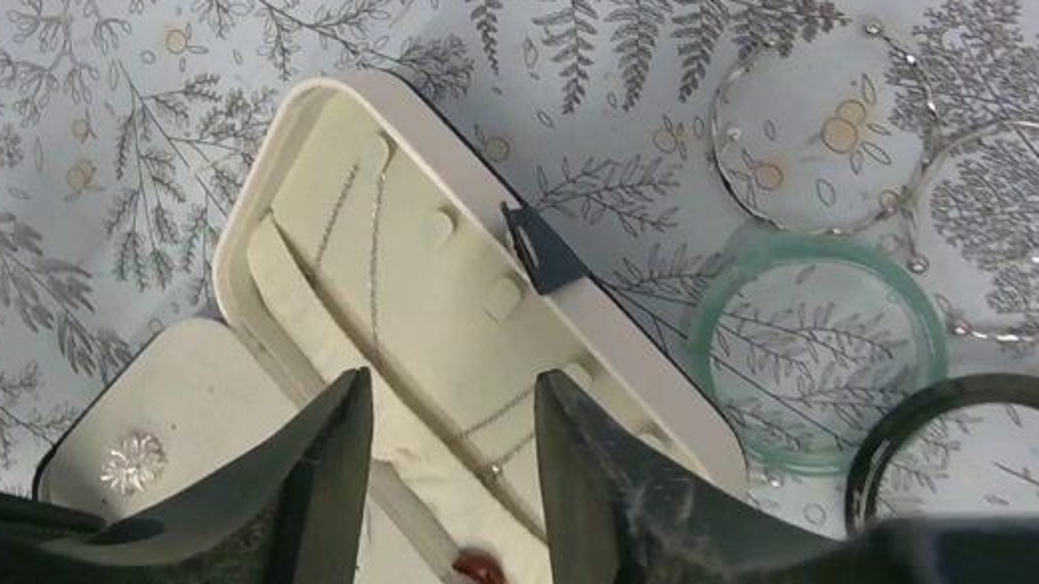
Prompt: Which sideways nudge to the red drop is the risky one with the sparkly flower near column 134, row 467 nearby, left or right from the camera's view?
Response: left

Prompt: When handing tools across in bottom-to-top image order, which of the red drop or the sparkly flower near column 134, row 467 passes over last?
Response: the sparkly flower

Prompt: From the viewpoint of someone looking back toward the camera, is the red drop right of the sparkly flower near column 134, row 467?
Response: no

